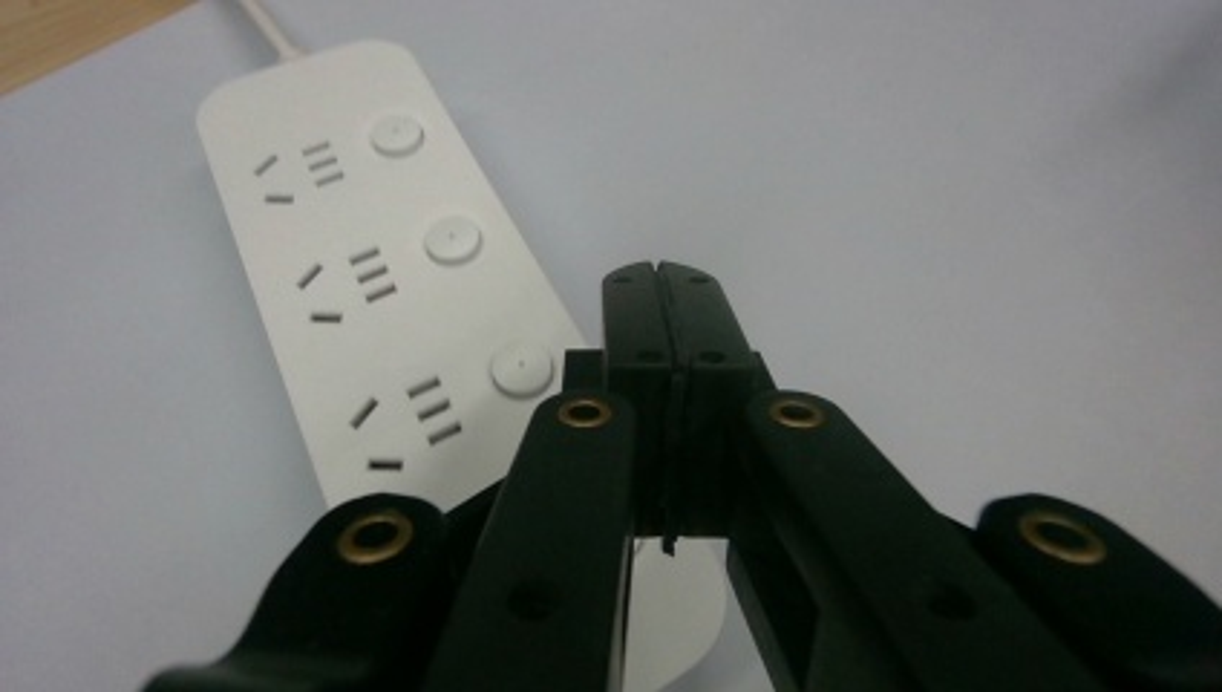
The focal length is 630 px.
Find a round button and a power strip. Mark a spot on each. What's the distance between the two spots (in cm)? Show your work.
Round button: at (523, 358), depth ≈ 15.0 cm
Power strip: at (422, 333), depth ≈ 15.4 cm
Difference in the image plane ≈ 2.6 cm
Depth difference = 15.4 − 15.0 = 0.4 cm
Total distance = √(difference in the image plane² + depth difference²) = √(2.6² + 0.4²) = 2.6 cm
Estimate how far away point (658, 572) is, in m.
0.128
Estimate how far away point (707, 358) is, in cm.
8.8
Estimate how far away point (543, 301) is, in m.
0.160
